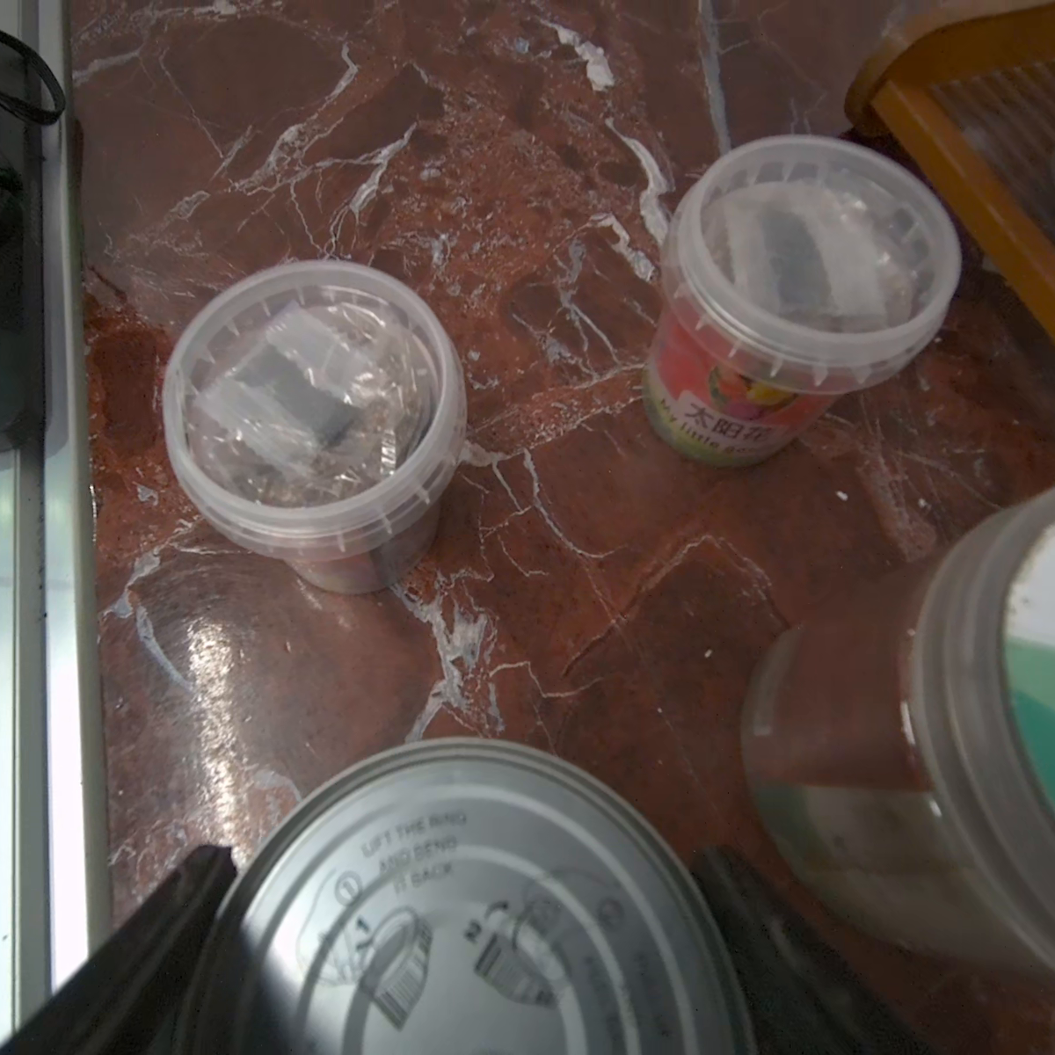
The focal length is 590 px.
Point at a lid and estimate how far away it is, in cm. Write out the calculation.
Pixel: (464, 906)
Opposite edges: (229, 897), (699, 897)
Size in pixels = 699 − 229 = 470 px
Actual size ≈ 6.6 cm
Depth = focal length × actual size / size in pixels = 590 × 6.6 / 470 = 8.3 cm
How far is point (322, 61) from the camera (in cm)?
27.7
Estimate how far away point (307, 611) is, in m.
0.183
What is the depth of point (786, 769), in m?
0.145
